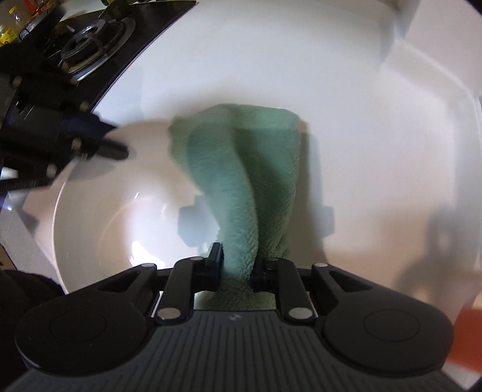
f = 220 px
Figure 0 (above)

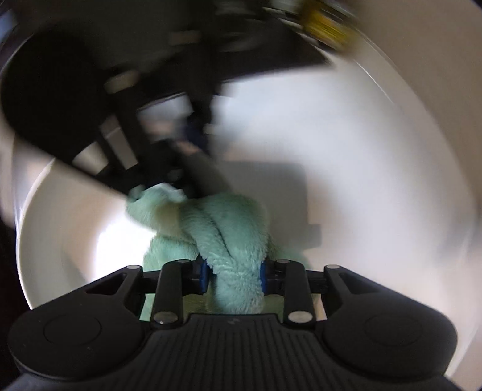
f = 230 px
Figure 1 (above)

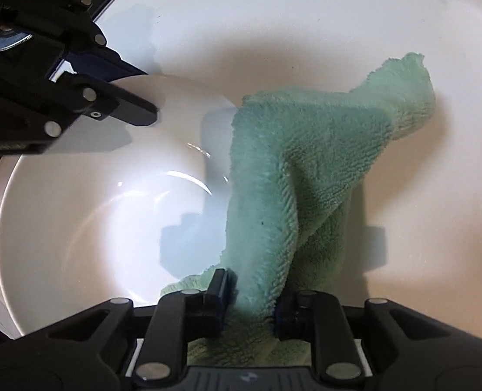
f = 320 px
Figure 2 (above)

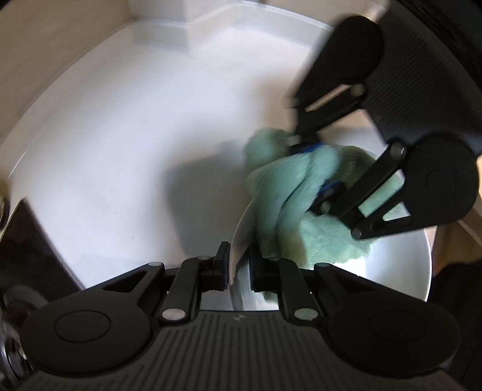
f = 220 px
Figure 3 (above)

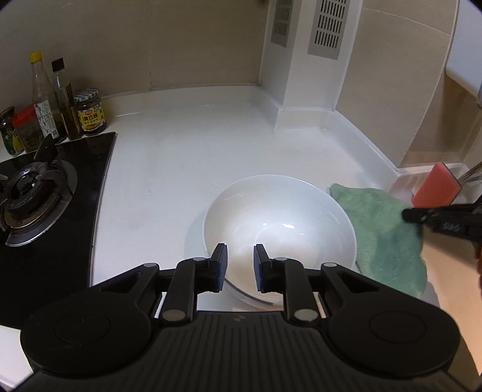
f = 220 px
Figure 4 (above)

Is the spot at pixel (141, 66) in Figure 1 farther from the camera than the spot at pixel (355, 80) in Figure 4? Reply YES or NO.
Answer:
NO
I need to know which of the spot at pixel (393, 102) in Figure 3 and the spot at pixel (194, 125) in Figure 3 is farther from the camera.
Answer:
spot at pixel (194, 125) in Figure 3
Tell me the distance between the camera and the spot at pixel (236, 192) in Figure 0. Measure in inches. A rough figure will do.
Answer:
5
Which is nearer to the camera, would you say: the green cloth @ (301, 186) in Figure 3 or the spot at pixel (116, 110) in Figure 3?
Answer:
green cloth @ (301, 186) in Figure 3
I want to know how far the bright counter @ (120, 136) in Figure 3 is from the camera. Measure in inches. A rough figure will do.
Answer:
10
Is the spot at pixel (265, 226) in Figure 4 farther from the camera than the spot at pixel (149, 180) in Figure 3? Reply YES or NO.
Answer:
YES
